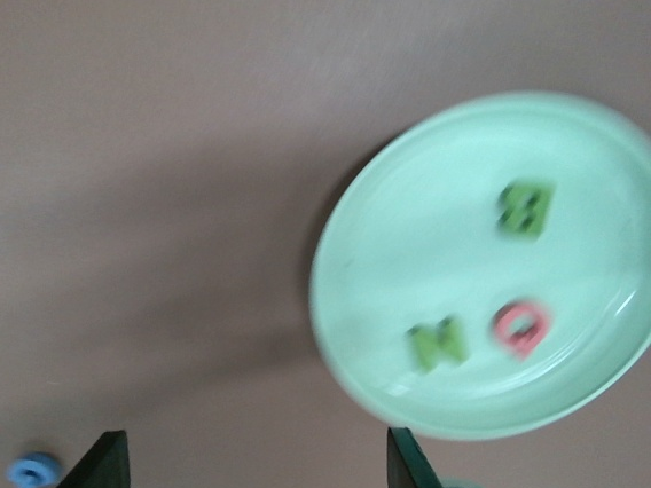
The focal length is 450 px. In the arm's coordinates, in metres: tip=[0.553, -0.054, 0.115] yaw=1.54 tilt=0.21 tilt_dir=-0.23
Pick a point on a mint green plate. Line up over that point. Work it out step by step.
Mint green plate: pixel (413, 253)
Where the gripper would land: (275, 311)
Error right in the picture ~ 0.082 m
Error up in the picture ~ 0.039 m
Picture right, in the arm's axes = (cos(yaw), sin(yaw)) = (cos(1.54), sin(1.54)) = (0.031, 1.000)
Picture up, in the arm's axes = (-sin(yaw), cos(yaw)) = (-1.000, 0.031)
Move = error right * picture right + error up * picture up = 0.082 * (0.031, 1.000) + 0.039 * (-1.000, 0.031) = (-0.036, 0.083) m
Target = tip + move = (0.553, -0.054) + (-0.036, 0.083) = (0.517, 0.029) m
Length of the move = sqrt((-0.036)**2 + 0.083**2) = 0.090 m
Lined up before moving (within 0.02 m)? 0.090 >= 0.02, so no
